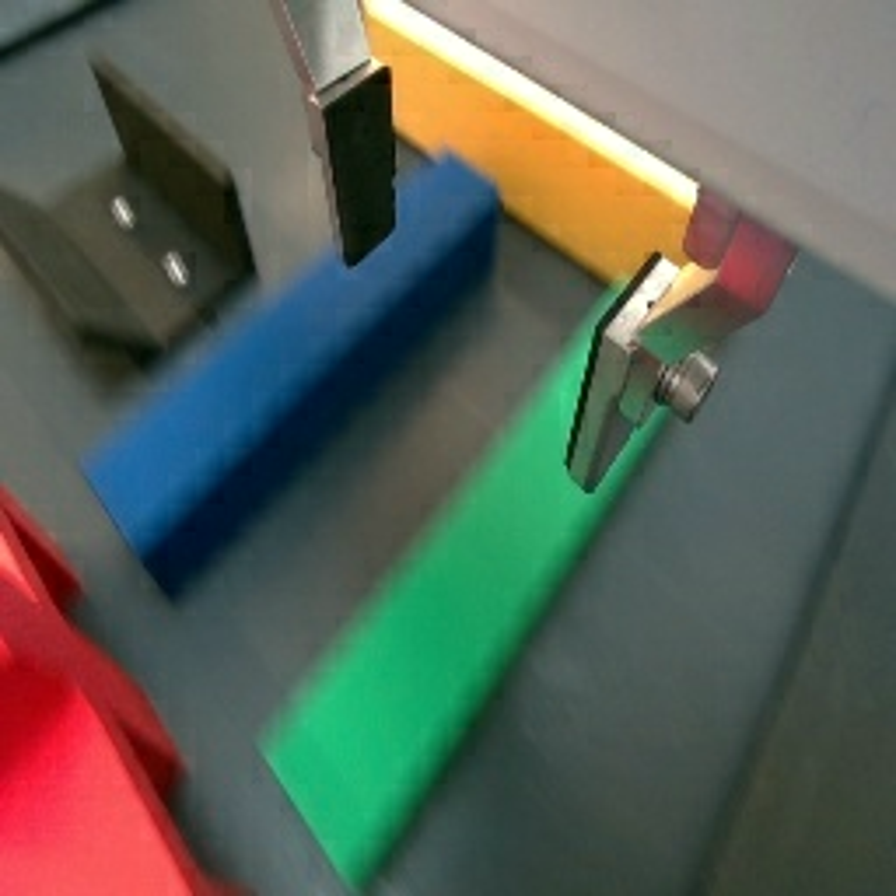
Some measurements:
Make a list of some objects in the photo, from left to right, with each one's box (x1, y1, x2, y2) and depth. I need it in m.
black metal bracket: [0, 60, 256, 360]; 0.288 m
red plastic part: [0, 648, 238, 896]; 0.121 m
blue block: [84, 158, 500, 595]; 0.205 m
green block: [262, 294, 665, 889]; 0.157 m
yellow block: [368, 0, 696, 280]; 0.263 m

